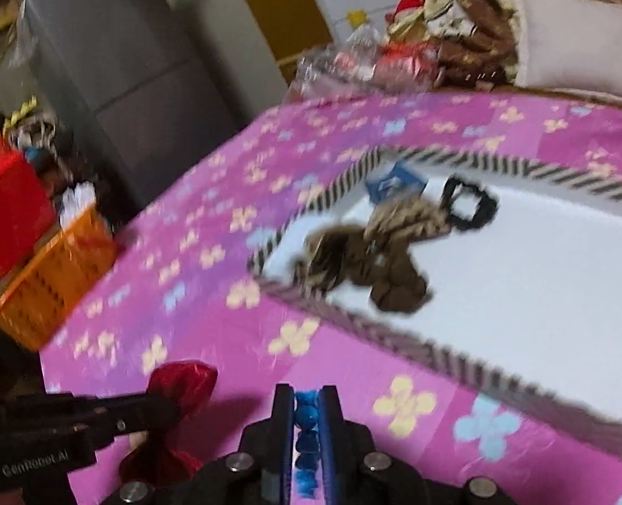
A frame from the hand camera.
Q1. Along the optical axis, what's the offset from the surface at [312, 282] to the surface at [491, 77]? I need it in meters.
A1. 0.423 metres

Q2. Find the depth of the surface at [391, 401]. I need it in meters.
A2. 0.191 metres

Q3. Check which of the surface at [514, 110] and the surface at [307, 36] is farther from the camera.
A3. the surface at [307, 36]

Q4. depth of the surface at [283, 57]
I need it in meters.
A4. 1.344 metres

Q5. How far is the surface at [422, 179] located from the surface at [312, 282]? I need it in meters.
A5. 0.149 metres

